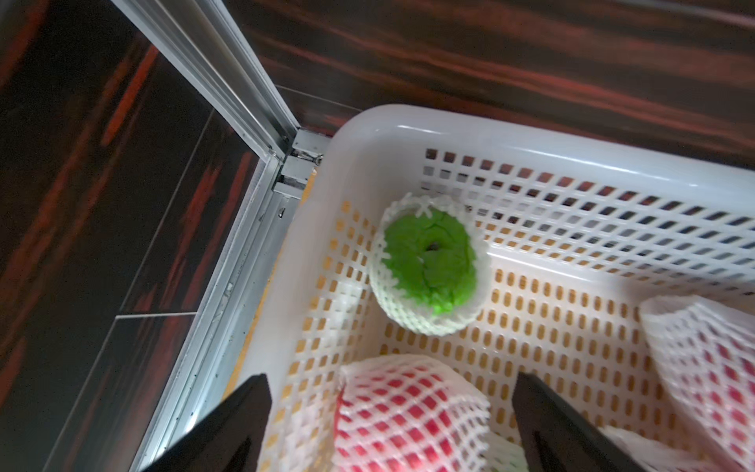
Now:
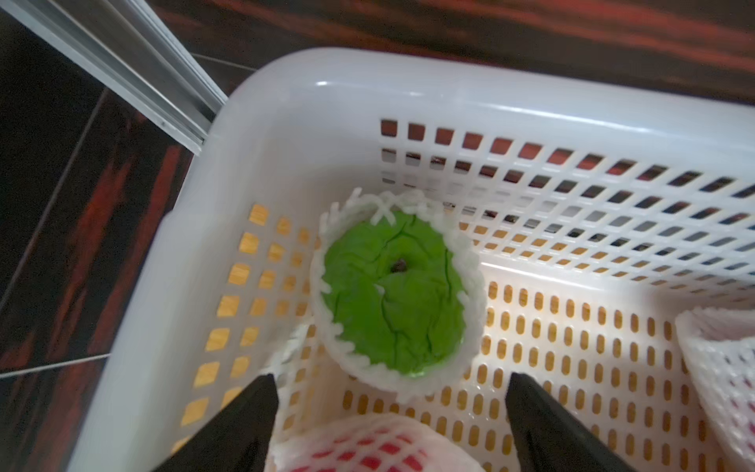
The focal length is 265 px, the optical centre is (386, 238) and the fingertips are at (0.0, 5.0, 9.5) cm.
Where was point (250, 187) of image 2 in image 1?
[344, 189]
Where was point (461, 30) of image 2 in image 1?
[481, 88]
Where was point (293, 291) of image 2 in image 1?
[356, 261]
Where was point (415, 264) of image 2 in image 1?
[444, 245]
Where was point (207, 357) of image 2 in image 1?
[315, 292]
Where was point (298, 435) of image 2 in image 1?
[357, 361]
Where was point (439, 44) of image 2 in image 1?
[464, 95]
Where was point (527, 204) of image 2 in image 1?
[525, 209]
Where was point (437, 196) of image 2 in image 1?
[460, 200]
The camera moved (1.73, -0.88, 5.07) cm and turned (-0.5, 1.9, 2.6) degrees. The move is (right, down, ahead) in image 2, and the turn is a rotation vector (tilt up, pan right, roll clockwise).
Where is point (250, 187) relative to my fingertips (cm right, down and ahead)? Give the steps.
Match in image 1: (344, 189)
Lens distortion: small
Without the rotation = (344, 189) rotated by (0.5, -1.9, -2.6) degrees = (333, 188)
Parallax in x = 333 - 250 = 83 px
Pixels from centre = 333 - 386 = -53 px
Depth = (focal length · move right - pixels from centre · move ahead) / parallax = (265 · 1.73 - (-53) · 5.07) / 83 = (458.45 - (-268.71)) / 83 = 727.16 / 83 = 8.8 cm
Right of the camera = (x - centre x) · depth / focal length = (250 - 386) · 8.8 / 265 = -4.5 cm
Down from the camera = (y - centre y) · depth / focal length = (187 - 238) · 8.8 / 265 = -1.7 cm
From the fingertips = (right, down, depth) - fingertips = (-4.5, -1.7, 8.8) - (0.0, 5.0, 9.5) = (-4.5, -6.7, -0.7) cm
Between the fingers? no
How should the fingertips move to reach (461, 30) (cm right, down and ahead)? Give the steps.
Match in image 1: (481, 88)
Lens distortion: small
Without the rotation = (481, 88) rotated by (0.5, -1.9, -2.6) degrees = (465, 83)
Parallax in y = 83 - 30 = 53 px
Pixels from centre = 83 - 238 = -155 px
Depth = (focal length · move down - pixels from centre · move ahead) / parallax = (265 · (-0.88) - (-155) · 5.07) / 53 = (-233.2 - (-785.85)) / 53 = 552.65 / 53 = 10.4 cm
Right of the camera ≈ 2.9 cm
Down from the camera ≈ -7.7 cm
From the fingertips = (right, down, depth) - fingertips = (2.9, -7.7, 10.4) - (0.0, 5.0, 9.5) = (2.9, -12.7, 0.9) cm
Between the fingers? no
